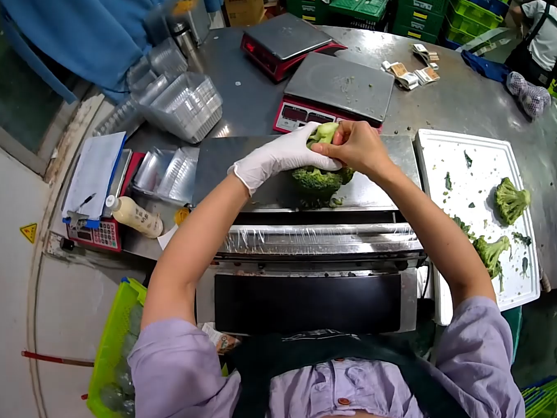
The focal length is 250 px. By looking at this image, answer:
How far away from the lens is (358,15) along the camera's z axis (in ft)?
4.41

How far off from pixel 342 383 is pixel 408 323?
0.29 m

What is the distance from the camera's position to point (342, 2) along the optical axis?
4.460 feet

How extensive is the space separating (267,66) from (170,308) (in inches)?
32.12

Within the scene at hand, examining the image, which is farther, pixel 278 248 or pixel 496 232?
pixel 496 232

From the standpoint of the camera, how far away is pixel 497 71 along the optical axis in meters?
0.71

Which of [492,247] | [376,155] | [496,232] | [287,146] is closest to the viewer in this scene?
[376,155]

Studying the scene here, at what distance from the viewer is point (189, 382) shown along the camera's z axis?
0.20m

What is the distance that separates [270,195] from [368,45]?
0.82 meters

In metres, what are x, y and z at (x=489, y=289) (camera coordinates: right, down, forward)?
(0.288, 0.116, 0.246)

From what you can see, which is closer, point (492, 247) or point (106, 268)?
point (492, 247)

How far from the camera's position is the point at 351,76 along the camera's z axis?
65.0 centimetres

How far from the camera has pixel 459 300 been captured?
27.1cm

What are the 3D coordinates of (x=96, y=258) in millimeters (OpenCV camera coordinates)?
(-774, 217, 857)

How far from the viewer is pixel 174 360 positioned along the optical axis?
0.679 feet

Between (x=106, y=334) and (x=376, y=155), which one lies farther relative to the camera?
(x=106, y=334)

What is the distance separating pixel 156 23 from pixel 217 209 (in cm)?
103.0

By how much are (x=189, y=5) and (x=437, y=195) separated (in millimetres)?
1151

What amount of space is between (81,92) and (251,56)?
0.72 meters

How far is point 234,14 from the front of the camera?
1.42 meters

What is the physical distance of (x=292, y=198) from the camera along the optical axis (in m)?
0.50

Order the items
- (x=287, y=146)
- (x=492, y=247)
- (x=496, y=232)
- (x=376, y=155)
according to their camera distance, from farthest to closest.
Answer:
(x=496, y=232), (x=492, y=247), (x=287, y=146), (x=376, y=155)

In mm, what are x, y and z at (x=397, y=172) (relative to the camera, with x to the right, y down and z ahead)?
(157, -47, 308)
